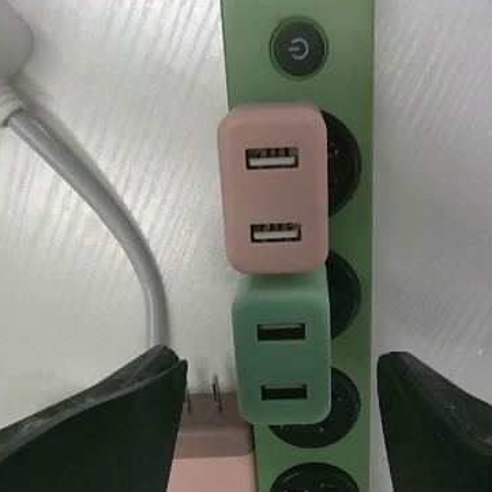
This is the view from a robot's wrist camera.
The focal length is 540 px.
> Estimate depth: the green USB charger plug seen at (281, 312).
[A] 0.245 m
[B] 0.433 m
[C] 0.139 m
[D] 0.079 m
C
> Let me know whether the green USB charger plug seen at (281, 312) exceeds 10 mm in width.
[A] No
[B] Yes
B
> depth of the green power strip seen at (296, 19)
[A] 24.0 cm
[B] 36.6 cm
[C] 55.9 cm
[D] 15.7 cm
D
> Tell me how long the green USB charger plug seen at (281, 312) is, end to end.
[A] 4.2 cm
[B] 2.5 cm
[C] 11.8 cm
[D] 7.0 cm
A
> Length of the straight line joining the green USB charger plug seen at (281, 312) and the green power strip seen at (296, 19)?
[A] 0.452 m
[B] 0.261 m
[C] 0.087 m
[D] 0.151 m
C
